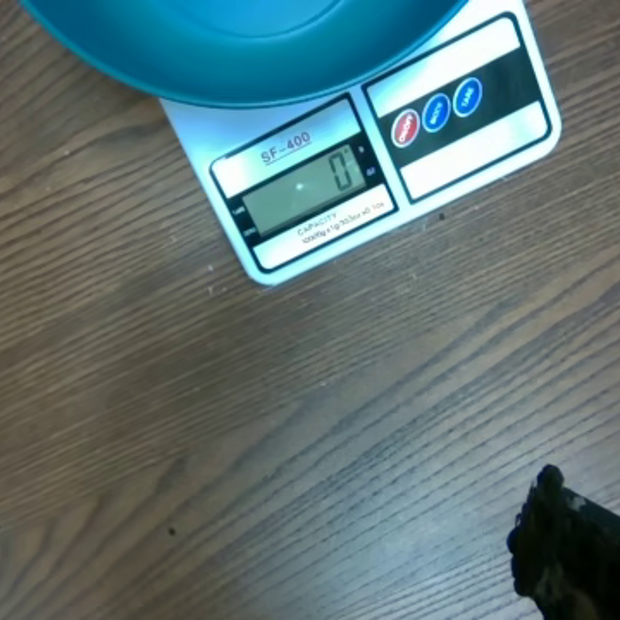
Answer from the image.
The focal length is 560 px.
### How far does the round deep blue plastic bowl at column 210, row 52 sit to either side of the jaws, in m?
left 0.021 meters

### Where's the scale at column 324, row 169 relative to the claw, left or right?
right

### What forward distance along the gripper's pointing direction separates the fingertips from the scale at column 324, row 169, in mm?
177 millimeters

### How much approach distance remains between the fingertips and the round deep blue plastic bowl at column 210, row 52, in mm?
175 millimeters

